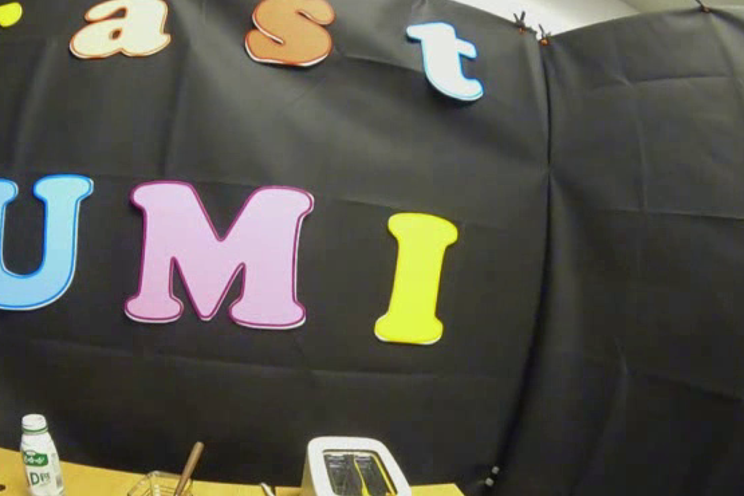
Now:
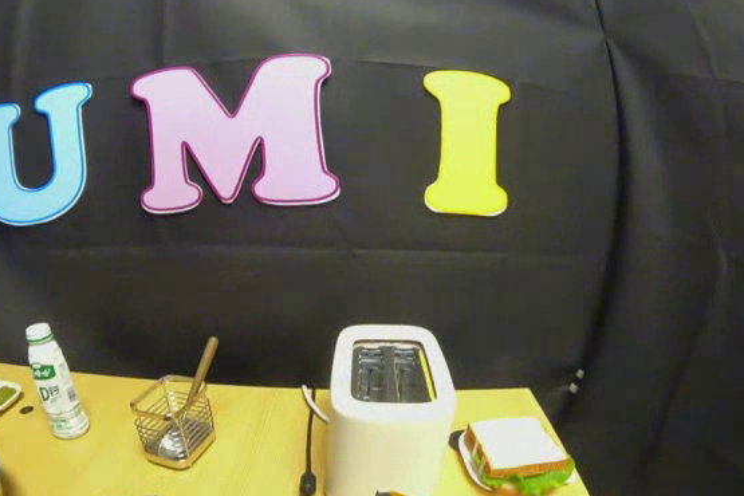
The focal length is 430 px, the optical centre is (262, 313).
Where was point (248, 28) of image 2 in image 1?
[247, 150]
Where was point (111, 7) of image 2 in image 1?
[125, 99]
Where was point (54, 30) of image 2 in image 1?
[65, 110]
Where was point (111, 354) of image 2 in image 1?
[77, 443]
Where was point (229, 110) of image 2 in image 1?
[219, 233]
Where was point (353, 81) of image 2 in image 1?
[329, 215]
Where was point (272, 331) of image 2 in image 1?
[230, 434]
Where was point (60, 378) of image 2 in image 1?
[52, 466]
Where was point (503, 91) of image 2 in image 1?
[452, 233]
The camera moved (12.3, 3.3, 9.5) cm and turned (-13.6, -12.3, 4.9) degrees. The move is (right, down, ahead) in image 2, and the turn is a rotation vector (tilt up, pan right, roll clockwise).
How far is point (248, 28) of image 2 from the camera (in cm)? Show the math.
Same point in image 1: (247, 150)
Lens distortion: too large to triangulate
Depth by eye ≈ 63.2 cm
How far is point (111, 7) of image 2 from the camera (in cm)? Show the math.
Same point in image 1: (125, 99)
Lens distortion: too large to triangulate
Depth by eye ≈ 63.5 cm
